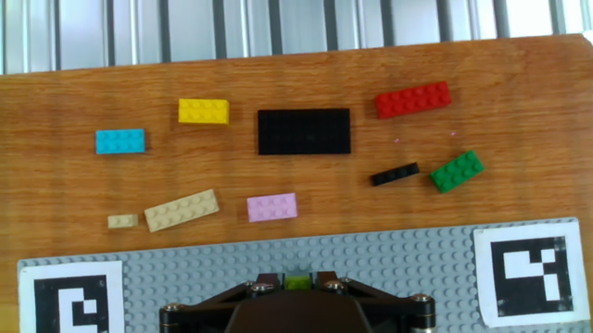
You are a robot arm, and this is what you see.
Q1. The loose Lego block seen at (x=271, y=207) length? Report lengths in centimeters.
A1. About 3.3 cm.

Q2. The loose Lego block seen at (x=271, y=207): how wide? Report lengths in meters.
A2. About 0.016 m.

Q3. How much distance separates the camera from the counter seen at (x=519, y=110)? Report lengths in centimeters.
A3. About 29.3 cm.

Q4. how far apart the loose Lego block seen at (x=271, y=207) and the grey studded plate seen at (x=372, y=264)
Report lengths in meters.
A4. About 0.078 m.

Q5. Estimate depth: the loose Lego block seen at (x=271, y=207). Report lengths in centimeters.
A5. About 28.2 cm.

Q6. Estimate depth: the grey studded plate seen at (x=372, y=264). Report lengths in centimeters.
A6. About 28.4 cm.

